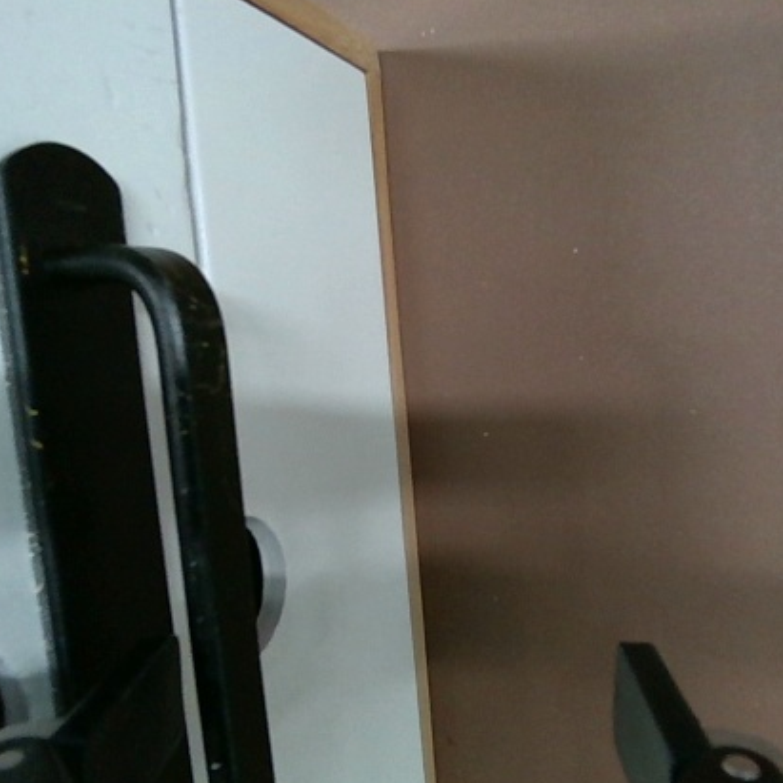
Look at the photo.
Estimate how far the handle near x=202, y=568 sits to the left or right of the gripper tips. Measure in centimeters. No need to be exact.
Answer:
left 3
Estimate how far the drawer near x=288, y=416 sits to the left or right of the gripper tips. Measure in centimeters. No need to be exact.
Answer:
left 4
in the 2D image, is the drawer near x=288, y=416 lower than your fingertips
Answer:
No
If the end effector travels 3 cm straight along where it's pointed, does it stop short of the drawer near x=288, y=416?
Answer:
Yes
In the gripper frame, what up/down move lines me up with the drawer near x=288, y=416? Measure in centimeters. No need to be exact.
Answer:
up 5
